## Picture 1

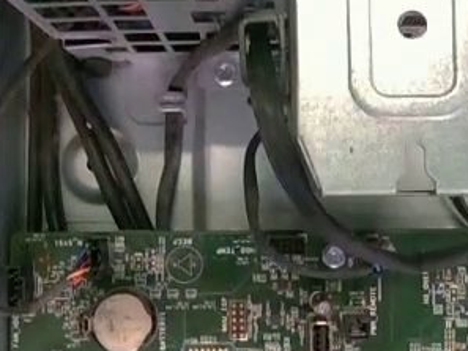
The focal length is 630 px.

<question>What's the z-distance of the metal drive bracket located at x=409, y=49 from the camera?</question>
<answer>13.0 cm from the camera.</answer>
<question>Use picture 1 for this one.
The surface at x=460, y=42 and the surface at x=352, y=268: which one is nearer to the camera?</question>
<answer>The surface at x=460, y=42 is closest.</answer>
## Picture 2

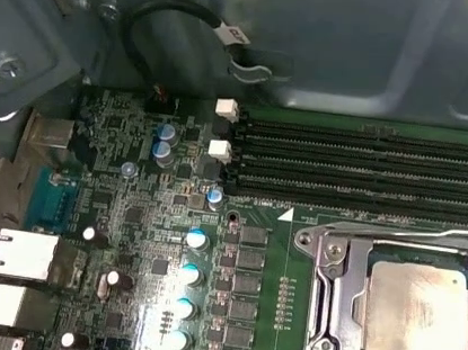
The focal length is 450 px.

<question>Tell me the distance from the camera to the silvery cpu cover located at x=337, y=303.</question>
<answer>17.0 cm from the camera.</answer>
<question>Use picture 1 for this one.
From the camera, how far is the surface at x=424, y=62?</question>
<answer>Its depth is about 13.0 cm.</answer>
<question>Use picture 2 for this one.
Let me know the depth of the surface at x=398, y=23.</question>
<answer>15.9 cm, roughly.</answer>
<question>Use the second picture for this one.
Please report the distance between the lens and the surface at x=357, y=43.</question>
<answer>Roughly 17.3 cm.</answer>
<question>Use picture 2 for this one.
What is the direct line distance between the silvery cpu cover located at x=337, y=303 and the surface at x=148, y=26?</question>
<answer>The distance is about 13.0 cm.</answer>
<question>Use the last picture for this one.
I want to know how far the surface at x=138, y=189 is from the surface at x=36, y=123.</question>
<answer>Approximately 4.8 cm.</answer>
